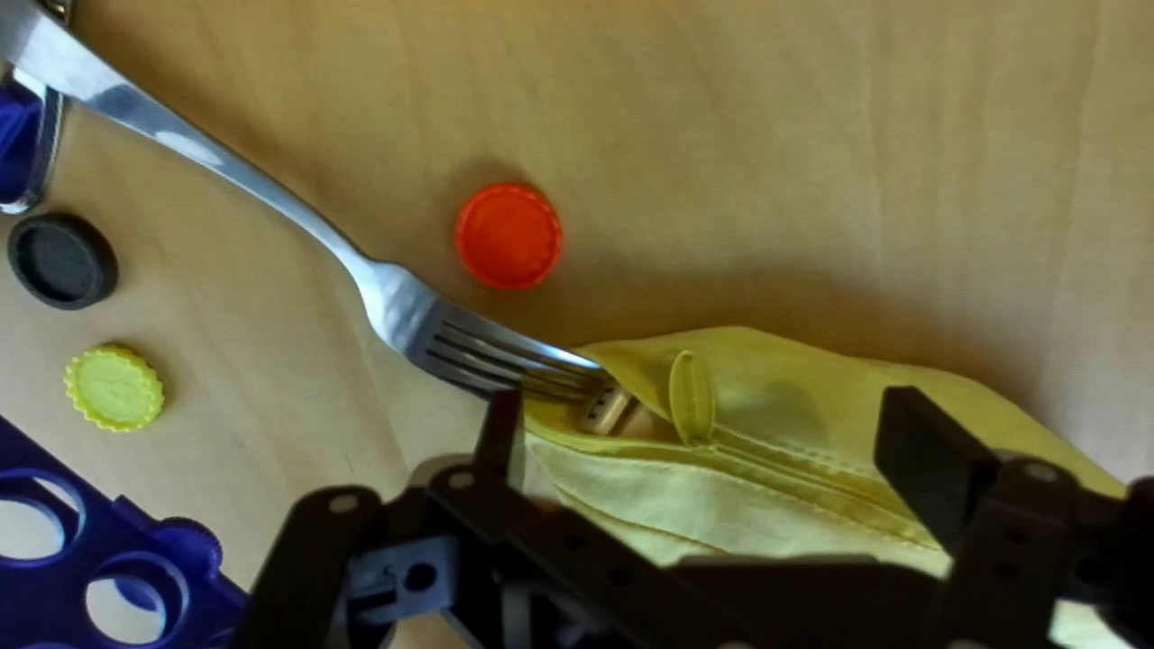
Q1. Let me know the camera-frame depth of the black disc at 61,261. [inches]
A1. 8.5 in

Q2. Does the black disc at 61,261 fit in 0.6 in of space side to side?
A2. no

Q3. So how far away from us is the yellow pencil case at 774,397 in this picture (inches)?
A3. 7.3 in

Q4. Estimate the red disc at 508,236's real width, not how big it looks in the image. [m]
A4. 0.033 m

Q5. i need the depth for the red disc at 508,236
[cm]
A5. 19.6 cm

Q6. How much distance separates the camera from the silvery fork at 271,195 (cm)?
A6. 20.0 cm

